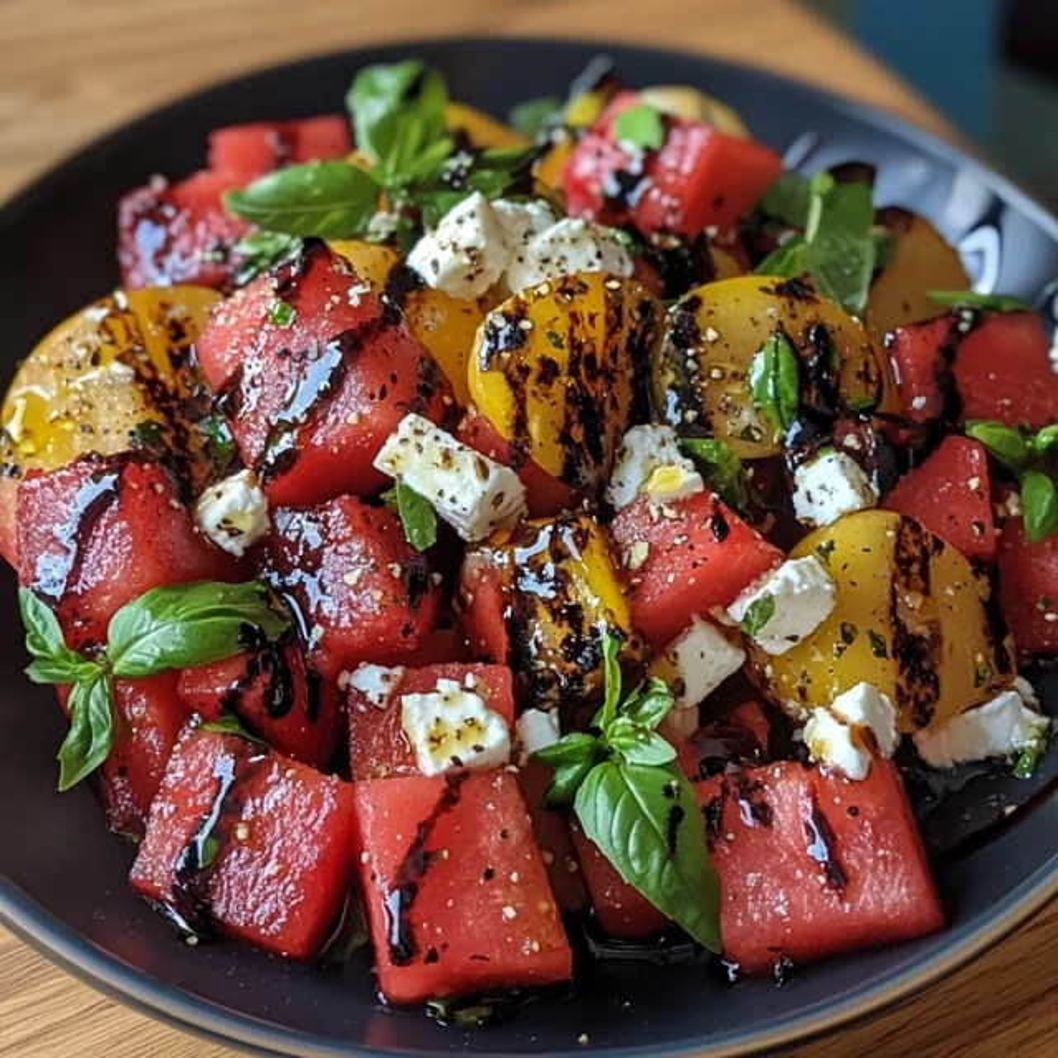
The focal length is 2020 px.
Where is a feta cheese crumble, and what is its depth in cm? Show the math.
Location: (511, 247)
Edges: (412, 250), (622, 245)
Apparent span = sqrt((622 - 412)**2 + (250 - 245)**2) = 210 px
Actual span ~ 3.3 cm
Depth = focal length * actual span / apparent span = 2020 * 3.3 / 210 = 31.7 cm
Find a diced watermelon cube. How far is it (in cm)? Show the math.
Location: (314, 376)
Edges: (281, 266), (351, 491)
Apparent span = sqrt((351 - 281)**2 + (491 - 266)**2) = 236 px
Actual span ~ 3.6 cm
Depth = focal length * actual span / apparent span = 2020 * 3.6 / 236 = 30.8 cm
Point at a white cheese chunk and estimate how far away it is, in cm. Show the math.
Location: (453, 478)
Edges: (390, 437), (516, 519)
Apparent span = sqrt((516 - 390)**2 + (519 - 437)**2) = 150 px
Actual span ~ 2.2 cm
Depth = focal length * actual span / apparent span = 2020 * 2.2 / 150 = 29.6 cm
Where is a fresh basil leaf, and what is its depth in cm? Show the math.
Location: (655, 842)
Edges: (604, 762), (719, 949)
Apparent span = sqrt((719 - 604)**2 + (949 - 762)**2) = 220 px
Actual span ~ 3.0 cm
Depth = focal length * actual span / apparent span = 2020 * 3.0 / 220 = 27.5 cm
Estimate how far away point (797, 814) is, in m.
0.28
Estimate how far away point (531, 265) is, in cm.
32.2
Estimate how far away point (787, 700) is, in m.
0.30
